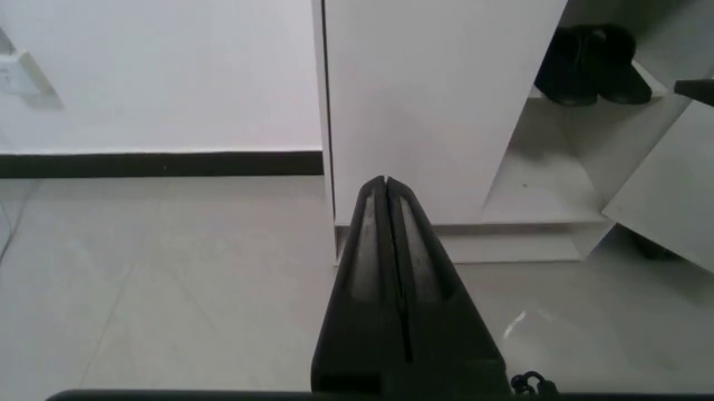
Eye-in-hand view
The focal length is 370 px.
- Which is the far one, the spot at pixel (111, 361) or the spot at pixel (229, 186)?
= spot at pixel (229, 186)
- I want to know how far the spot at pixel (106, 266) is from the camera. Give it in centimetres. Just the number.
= 63
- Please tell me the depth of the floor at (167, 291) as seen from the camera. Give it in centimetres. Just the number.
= 60
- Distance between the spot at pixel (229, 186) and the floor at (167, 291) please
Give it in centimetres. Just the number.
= 23
